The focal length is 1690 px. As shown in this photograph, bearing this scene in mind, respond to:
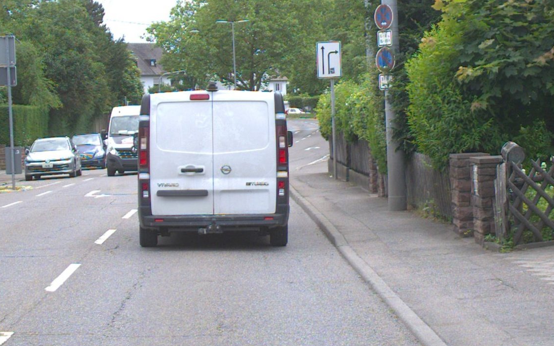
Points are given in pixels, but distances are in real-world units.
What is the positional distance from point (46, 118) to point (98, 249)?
2264 inches

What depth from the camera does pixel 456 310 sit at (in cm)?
1354

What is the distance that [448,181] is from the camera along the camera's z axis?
2348 centimetres

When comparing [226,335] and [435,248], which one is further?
[435,248]

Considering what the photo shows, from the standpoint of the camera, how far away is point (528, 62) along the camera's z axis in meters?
20.8

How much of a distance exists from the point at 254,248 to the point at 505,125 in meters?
3.52

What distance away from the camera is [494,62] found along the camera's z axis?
21169mm

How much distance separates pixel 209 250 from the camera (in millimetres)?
20593

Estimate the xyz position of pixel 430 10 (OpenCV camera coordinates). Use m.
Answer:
(2.40, -2.52, 26.40)

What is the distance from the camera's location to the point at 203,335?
486 inches

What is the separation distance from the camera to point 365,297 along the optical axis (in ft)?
49.0

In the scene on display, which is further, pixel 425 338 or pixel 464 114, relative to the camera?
pixel 464 114

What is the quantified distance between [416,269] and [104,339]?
5.74 metres

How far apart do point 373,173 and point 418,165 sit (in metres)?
10.7

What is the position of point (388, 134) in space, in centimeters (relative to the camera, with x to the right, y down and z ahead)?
(199, -68, 3020)

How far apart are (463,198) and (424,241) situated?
1.88 m

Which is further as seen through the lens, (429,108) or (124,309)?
(429,108)

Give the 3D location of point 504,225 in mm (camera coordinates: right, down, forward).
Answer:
(2487, 570, 18556)

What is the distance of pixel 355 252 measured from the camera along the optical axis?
19.9 metres

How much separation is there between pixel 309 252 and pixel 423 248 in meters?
1.39

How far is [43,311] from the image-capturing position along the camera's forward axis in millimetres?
13863

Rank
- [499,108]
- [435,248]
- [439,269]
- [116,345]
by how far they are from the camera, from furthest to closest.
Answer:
[499,108] > [435,248] > [439,269] > [116,345]

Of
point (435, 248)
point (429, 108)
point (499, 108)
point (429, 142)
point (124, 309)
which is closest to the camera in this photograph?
point (124, 309)
